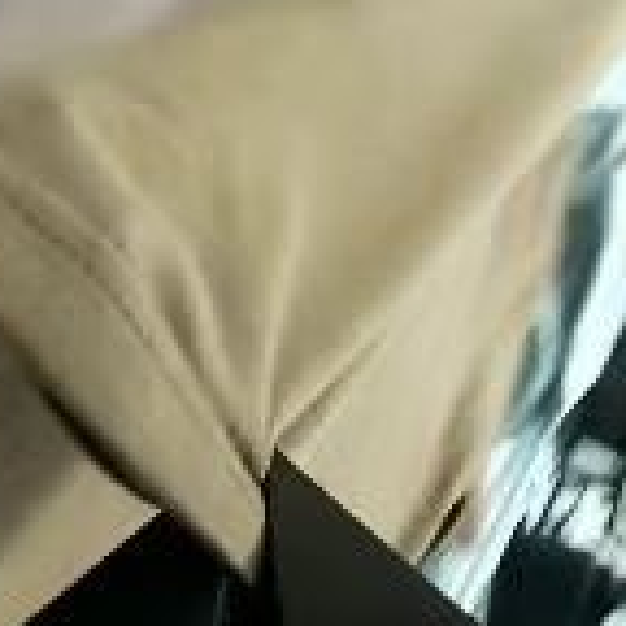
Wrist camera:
Is pixel (545, 623) in excess of 200 cm from the lens? Return a boolean.
false
Depth estimate for pixel (506, 558), please. Measure in cm.
85.4 cm.
What depth does the camera see pixel (528, 606) at? Measure in cm.
Looks like 84.0 cm.
Is the separation between pixel (506, 593) and the camera under 60 cm? Return a boolean.
false
